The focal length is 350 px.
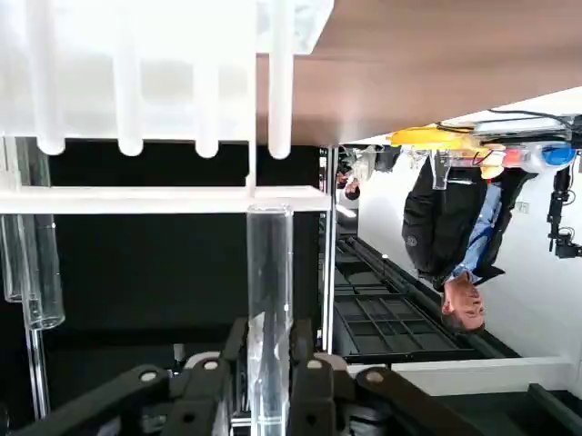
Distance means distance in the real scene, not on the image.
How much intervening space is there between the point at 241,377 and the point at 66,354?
1.595m

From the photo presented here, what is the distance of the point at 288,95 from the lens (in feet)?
0.439

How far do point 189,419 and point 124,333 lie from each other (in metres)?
1.528

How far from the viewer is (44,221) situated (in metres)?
0.339

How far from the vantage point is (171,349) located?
4.738 feet

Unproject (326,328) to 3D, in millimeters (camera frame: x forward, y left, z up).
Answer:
(1456, -141, -436)

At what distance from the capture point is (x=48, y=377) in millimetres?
1384

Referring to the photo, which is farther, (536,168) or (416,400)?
(536,168)

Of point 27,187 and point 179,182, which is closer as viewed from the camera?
point 27,187

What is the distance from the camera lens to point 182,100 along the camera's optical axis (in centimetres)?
16.9

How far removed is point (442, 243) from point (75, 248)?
55.98 inches

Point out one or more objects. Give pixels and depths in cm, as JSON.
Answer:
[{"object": "person", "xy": [450, 227], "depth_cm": 138.0}, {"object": "test tube", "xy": [270, 290], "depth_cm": 14.0}]

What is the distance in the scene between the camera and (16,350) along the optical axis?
1.285m

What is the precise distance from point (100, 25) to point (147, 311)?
4.616 feet

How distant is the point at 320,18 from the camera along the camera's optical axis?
0.527 feet

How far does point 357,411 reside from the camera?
0.098m

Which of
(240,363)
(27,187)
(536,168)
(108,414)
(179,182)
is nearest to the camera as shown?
(108,414)

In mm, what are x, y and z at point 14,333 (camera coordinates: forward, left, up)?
(1275, 1015, -405)
